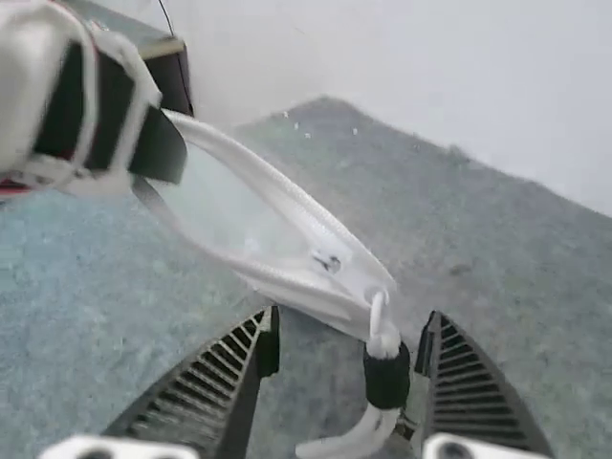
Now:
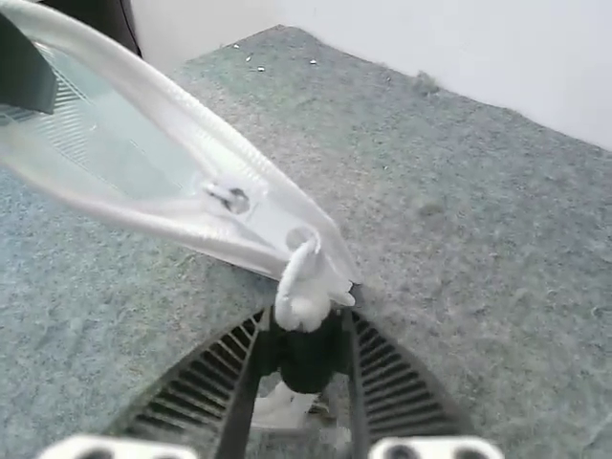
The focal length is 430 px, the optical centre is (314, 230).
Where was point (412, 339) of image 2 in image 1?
hidden
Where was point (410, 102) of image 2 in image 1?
[441, 171]
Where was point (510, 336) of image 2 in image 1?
[530, 387]
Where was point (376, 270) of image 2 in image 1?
[410, 320]
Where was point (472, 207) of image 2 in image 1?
[498, 269]
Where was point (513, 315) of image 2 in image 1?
[534, 368]
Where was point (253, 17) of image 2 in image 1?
[299, 87]
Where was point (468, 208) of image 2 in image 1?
[494, 270]
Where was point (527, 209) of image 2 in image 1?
[548, 274]
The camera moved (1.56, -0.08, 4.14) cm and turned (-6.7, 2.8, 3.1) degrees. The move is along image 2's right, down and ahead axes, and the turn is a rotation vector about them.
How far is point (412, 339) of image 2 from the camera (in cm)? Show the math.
Same point in image 1: hidden, so can't triangulate
Estimated depth: about 24.1 cm
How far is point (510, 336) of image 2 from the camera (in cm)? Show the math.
Same point in image 1: (530, 387)
Lens distortion: small
Without the rotation = (530, 387) rotated by (6.7, -2.8, -3.1) degrees = (504, 319)
Parallax in y = 319 - 336 = -17 px
Pixels from centre = 319 - 230 = 89 px
Depth = (focal length * move down - pixels from centre * move ahead) / parallax = (430 * (-0.08) - 89 * 4.14) / (-17) = (-34.4 - 368.46) / (-17) = -402.86 / (-17) = 23.7 cm
